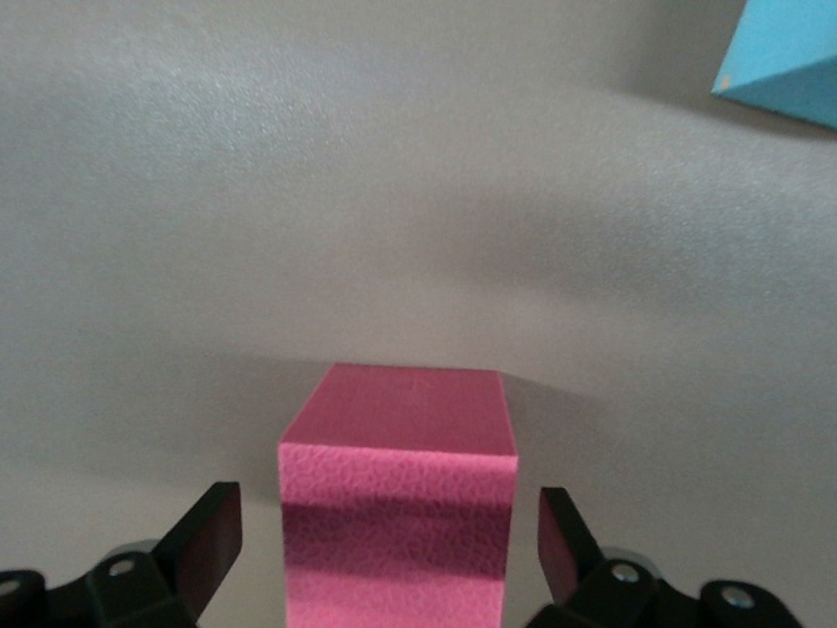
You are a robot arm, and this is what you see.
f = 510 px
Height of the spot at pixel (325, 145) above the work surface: 0.0 centimetres
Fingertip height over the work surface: 2.8 centimetres
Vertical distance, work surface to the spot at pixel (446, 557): 6.0 centimetres
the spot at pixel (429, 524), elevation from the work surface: 6.0 centimetres
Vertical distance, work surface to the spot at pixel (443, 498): 5.9 centimetres
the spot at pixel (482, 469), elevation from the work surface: 5.9 centimetres
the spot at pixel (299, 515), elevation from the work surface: 6.0 centimetres
